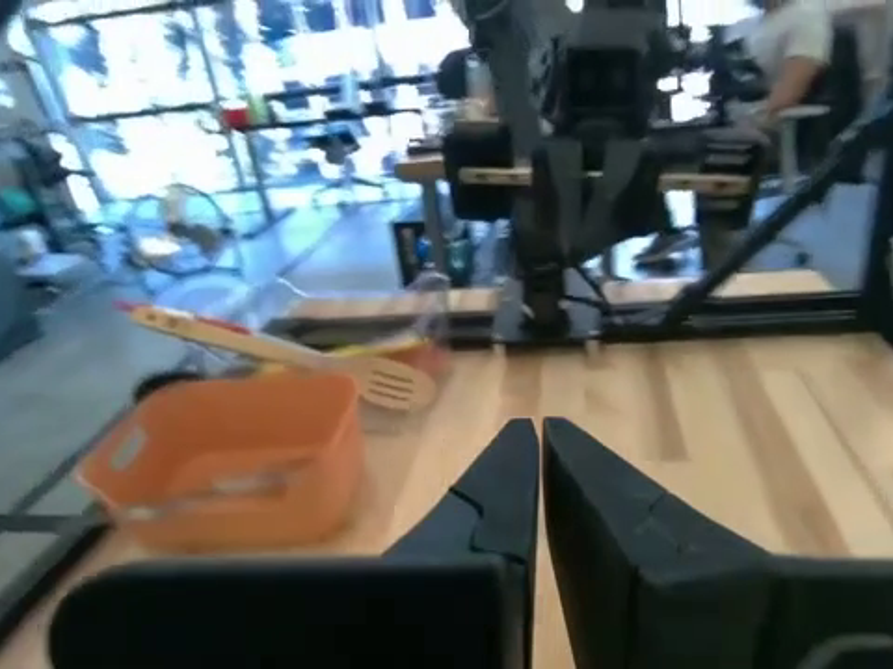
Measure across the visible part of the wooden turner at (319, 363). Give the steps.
True size ≈ 32.3 cm
Opposite edges: (121, 307), (434, 396)
Size in pixels = sqrt((434 - 121)^2 + (396 - 307)^2) = 325 px
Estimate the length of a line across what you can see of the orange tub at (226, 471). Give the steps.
True size ≈ 21.0 cm
Opposite edges: (81, 479), (362, 452)
Size in pixels = sqrt((362 - 81)^2 + (479 - 452)^2) = 282 px
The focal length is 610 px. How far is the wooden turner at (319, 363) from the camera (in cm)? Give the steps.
Depth = focal length * true size / size in pixels = 610 * 32.3 / 325 = 60.6 cm
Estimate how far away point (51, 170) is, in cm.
401.9
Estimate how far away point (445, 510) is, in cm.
7.0
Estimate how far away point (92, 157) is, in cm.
440.0
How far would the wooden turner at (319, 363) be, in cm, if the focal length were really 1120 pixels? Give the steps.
Depth = focal length * true size / size in pixels = 1120 * 32.3 / 325 = 111.3 cm
